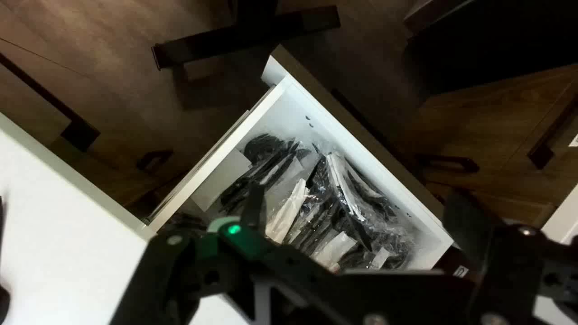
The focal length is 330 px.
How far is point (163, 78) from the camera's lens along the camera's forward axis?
1.159 meters

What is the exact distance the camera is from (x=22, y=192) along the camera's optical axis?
1.203ft

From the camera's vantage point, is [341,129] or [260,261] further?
[341,129]

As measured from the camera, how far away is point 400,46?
130.0 cm

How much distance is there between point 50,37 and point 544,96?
1.420m

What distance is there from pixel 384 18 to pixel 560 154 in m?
0.914

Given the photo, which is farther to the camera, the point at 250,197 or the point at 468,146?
the point at 468,146

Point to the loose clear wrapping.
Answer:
[395, 235]

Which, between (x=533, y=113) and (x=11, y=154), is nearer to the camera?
(x=11, y=154)

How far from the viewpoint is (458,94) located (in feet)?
3.747

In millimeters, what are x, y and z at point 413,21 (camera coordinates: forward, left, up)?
(1233, -457, 530)

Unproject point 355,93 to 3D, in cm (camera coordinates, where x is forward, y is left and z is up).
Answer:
(128.3, -25.0, 27.4)

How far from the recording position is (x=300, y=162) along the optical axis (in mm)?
523

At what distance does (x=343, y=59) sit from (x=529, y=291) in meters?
1.267

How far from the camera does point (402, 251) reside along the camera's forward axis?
0.502m

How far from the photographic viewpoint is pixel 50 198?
1.216 ft

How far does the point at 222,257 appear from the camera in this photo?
0.363 ft

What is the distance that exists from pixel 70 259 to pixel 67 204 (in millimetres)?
65
